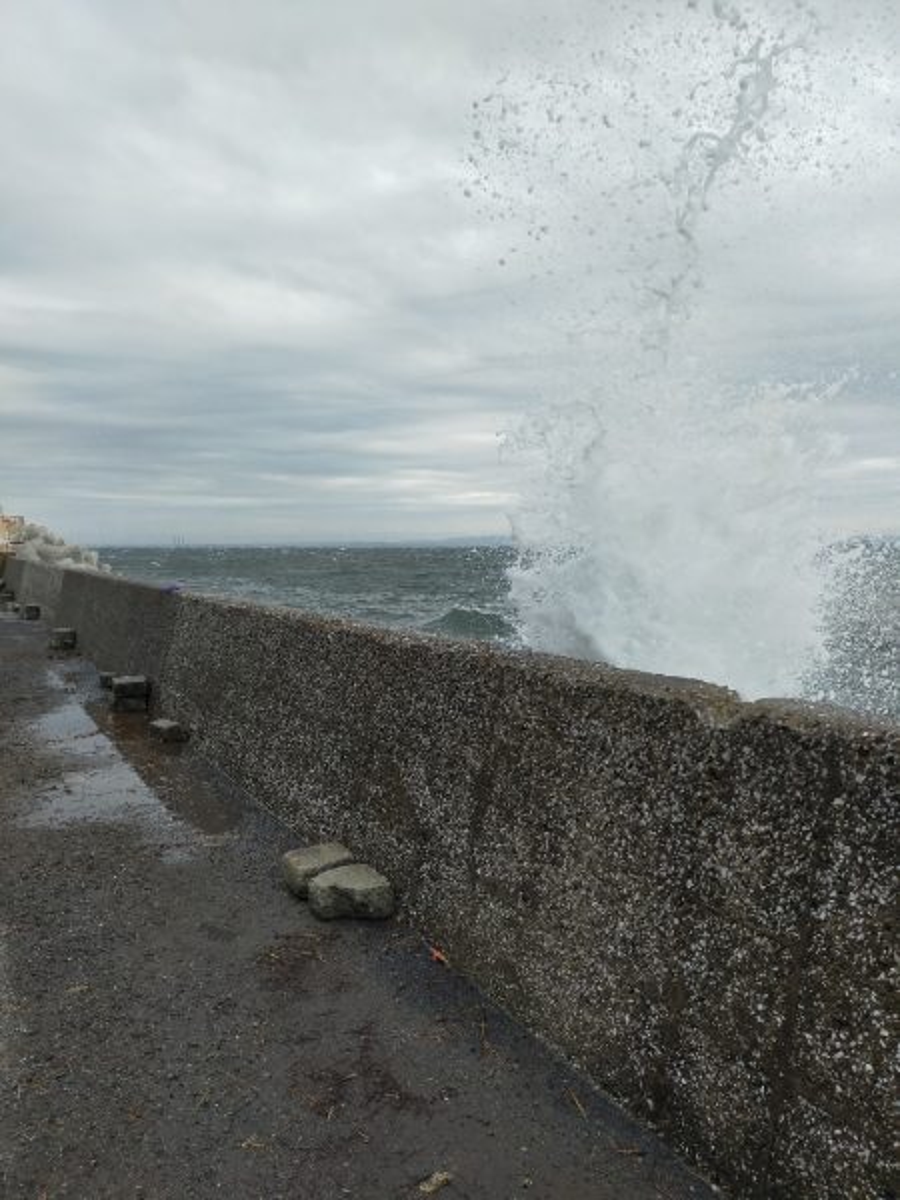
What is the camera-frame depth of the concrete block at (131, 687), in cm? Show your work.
Opposite edges: (111, 687), (151, 687)
Physical size parallel to the image plane ≈ 32.1 cm
Size in the image = 151 − 111 = 40 px
Focal length ≈ 850 px
Distance from the camera = focal length × physical size ÷ size in the image = 850 × 32.1 ÷ 40 = 682.1 cm
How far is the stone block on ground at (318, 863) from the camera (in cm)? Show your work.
Opposite edges: (287, 887), (342, 845)
Physical size parallel to the image plane ≈ 29.0 cm
Size in the image = √((342 − 287)² + (887 − 845)²) = 69 px
Distance from the camera = focal length × physical size ÷ size in the image = 850 × 29.0 ÷ 69 = 357.2 cm
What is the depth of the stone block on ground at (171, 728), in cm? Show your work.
Opposite edges: (149, 725), (188, 736)
Physical size parallel to the image plane ≈ 28.3 cm
Size in the image = √((188 − 149)² + (736 − 725)²) = 41 px
Distance from the camera = focal length × physical size ÷ size in the image = 850 × 28.3 ÷ 41 = 586.7 cm
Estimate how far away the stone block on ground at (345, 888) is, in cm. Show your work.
Opposite edges: (307, 893), (394, 893)
Physical size parallel to the image plane ≈ 33.8 cm
Size in the image = 394 − 307 = 87 px
Distance from the camera = focal length × physical size ÷ size in the image = 850 × 33.8 ÷ 87 = 330.2 cm
